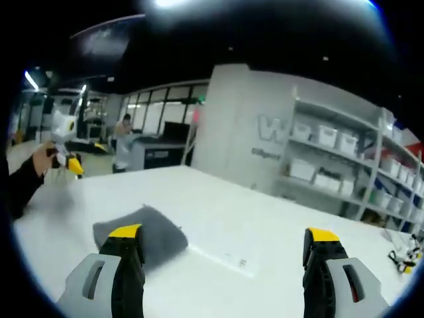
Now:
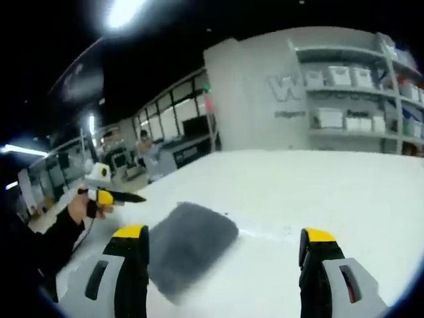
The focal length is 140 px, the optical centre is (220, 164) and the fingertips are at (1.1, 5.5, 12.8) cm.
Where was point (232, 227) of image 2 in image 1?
[183, 240]
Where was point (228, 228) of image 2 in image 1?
[180, 240]
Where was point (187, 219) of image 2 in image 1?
[149, 222]
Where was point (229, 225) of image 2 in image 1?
[181, 237]
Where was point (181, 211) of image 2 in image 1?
[145, 213]
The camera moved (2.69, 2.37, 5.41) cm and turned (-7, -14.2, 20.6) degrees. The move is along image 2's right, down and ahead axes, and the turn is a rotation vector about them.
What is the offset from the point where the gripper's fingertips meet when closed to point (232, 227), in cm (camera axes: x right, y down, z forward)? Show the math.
In image 1: (183, 240)
Lens distortion: too large to triangulate
Estimated depth ≈ 26.7 cm
Right of the camera ≈ 2.3 cm
Down from the camera ≈ 12.9 cm
Offset = (right, down, depth) - fingertips = (2.3, 12.9, 26.7) - (1.1, 5.5, 12.8) = (1.2, 7.4, 13.9) cm
Between the fingers? no
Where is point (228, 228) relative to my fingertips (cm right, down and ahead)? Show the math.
In image 1: (180, 240)
Lens distortion: too large to triangulate
Estimated depth ≈ 26.3 cm
Right of the camera ≈ 1.6 cm
Down from the camera ≈ 12.9 cm
Offset = (right, down, depth) - fingertips = (1.6, 12.9, 26.3) - (1.1, 5.5, 12.8) = (0.5, 7.4, 13.5) cm
Between the fingers? no
